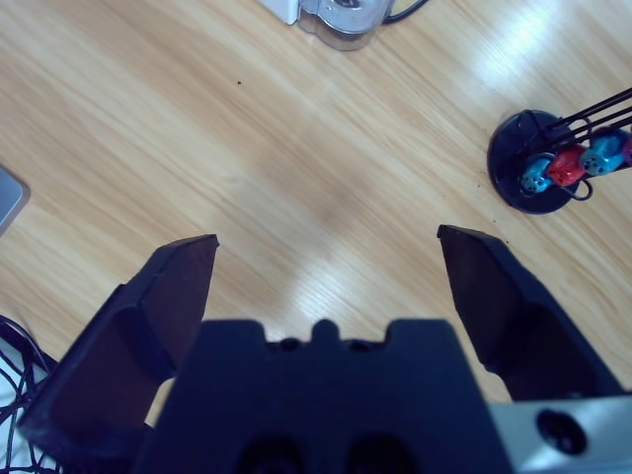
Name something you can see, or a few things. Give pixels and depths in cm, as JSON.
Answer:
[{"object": "table", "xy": [247, 168], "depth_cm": 28.0}]

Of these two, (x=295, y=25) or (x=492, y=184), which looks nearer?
(x=295, y=25)

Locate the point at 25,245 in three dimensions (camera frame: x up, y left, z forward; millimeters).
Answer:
(5, 268, 256)

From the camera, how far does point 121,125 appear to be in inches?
10.45

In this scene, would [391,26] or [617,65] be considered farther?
[617,65]

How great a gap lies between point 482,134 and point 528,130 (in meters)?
0.047

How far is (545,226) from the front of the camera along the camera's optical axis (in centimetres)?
32.0

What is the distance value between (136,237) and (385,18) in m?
0.317

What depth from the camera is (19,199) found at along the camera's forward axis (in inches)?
9.79

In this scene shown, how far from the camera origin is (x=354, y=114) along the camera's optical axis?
11.52 inches

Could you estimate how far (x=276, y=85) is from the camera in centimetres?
28.3

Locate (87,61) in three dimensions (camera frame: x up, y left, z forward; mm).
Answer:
(174, 217, 261)

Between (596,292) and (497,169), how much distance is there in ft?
0.619

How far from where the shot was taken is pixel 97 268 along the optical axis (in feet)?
0.867

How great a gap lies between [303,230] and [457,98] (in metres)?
0.214

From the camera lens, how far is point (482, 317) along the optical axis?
91mm

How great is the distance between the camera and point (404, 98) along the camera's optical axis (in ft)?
0.982

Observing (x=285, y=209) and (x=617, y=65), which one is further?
(x=617, y=65)
